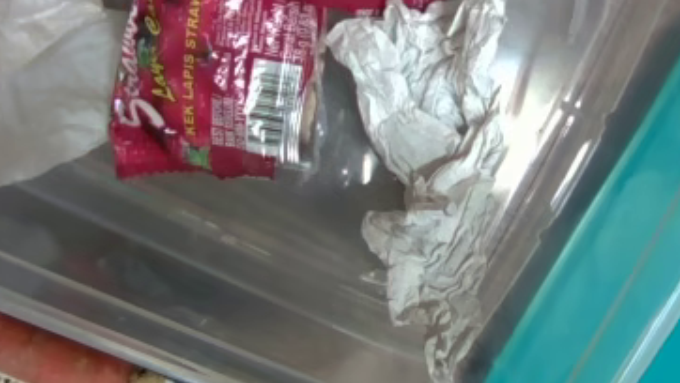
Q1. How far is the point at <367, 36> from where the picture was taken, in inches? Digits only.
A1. 8.1

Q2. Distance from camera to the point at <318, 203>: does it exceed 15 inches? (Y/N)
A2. N

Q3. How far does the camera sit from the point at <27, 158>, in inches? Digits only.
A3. 6.8

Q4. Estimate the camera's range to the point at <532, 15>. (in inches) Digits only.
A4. 9.0

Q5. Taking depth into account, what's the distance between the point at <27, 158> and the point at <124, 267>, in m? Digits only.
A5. 0.068

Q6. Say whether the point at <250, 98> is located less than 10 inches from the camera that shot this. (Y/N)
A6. Y

